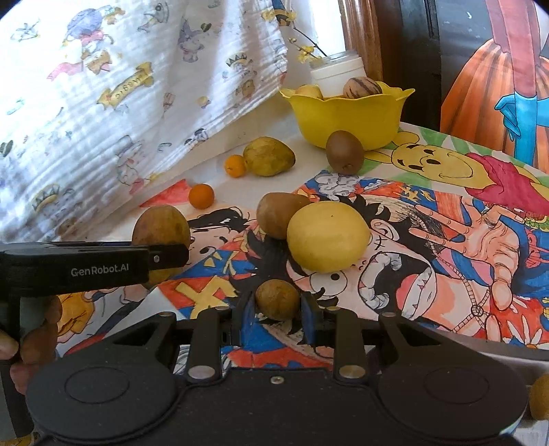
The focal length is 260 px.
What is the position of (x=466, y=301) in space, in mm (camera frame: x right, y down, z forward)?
(141, 48, 148)

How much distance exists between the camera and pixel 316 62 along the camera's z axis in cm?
31.9

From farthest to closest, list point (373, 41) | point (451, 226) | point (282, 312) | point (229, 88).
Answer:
point (373, 41), point (229, 88), point (451, 226), point (282, 312)

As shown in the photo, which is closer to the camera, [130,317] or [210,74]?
[130,317]

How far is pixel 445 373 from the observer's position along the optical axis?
0.05m

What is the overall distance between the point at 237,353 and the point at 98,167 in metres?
0.23

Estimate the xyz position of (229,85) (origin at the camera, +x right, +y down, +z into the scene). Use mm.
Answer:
(-66, -209, 306)

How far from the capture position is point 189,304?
7.20 inches

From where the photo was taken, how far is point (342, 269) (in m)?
0.18

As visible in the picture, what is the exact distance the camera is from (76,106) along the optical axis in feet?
0.54

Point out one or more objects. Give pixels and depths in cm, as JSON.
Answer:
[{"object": "small brown round fruit", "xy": [277, 299], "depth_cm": 13.5}, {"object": "green-yellow mango", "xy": [269, 156], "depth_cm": 32.3}, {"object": "kiwi", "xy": [344, 152], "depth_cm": 29.3}, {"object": "lemon", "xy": [328, 237], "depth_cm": 17.3}, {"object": "yellow bowl", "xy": [347, 117], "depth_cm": 30.7}]

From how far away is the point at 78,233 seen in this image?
22.3 centimetres

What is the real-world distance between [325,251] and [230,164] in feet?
0.76

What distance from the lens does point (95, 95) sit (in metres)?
0.18

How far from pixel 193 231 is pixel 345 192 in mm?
179

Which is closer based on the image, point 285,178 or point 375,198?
point 375,198

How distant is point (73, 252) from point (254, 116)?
367 mm

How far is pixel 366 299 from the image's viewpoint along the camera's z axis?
0.566 feet
